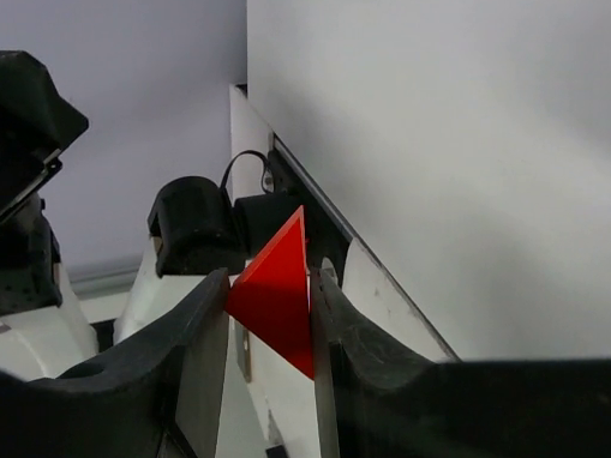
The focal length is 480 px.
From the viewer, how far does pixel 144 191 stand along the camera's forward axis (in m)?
0.719

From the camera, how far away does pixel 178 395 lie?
0.072 metres

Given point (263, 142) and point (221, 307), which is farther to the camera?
point (263, 142)

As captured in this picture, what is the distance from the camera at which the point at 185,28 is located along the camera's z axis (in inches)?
23.71

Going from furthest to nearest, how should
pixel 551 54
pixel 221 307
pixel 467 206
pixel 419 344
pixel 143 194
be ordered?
pixel 143 194 → pixel 419 344 → pixel 467 206 → pixel 551 54 → pixel 221 307

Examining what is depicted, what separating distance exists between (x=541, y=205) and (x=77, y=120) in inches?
9.24

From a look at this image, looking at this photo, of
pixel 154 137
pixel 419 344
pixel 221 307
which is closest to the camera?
pixel 221 307

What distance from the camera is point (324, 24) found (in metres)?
0.382

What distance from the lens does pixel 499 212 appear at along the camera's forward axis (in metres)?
0.229

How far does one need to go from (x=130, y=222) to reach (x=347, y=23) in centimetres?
52.3

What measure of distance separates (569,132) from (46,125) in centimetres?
24.5

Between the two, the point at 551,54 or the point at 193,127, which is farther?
the point at 193,127

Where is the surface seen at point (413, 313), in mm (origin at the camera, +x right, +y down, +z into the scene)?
(71, 56, 318)

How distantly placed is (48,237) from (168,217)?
0.099 m

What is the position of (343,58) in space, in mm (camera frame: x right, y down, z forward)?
(29, -130, 359)

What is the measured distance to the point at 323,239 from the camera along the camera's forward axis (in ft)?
1.463

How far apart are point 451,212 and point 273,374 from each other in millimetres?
648

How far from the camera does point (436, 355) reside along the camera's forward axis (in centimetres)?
30.0

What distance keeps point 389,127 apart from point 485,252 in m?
0.111

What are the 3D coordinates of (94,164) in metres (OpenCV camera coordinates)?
(-0.304, -0.092, 0.667)

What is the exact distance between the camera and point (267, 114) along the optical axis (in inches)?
23.48

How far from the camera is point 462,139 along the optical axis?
0.804 ft
